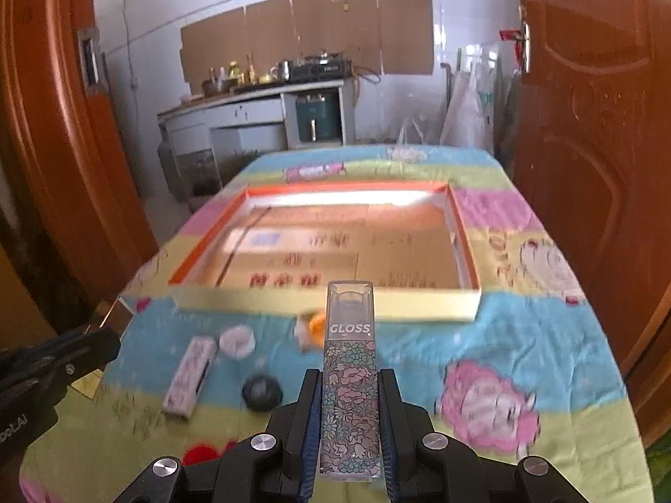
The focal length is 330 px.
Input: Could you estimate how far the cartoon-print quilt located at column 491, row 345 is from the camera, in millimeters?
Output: around 251 mm
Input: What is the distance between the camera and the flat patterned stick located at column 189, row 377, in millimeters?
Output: around 238 mm
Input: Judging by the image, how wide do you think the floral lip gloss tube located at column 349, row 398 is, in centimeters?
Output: around 1.9 cm
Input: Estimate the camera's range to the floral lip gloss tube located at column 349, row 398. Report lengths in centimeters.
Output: around 10.5 cm
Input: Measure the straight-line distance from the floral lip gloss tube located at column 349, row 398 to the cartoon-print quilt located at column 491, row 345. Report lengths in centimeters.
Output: around 18.6 cm
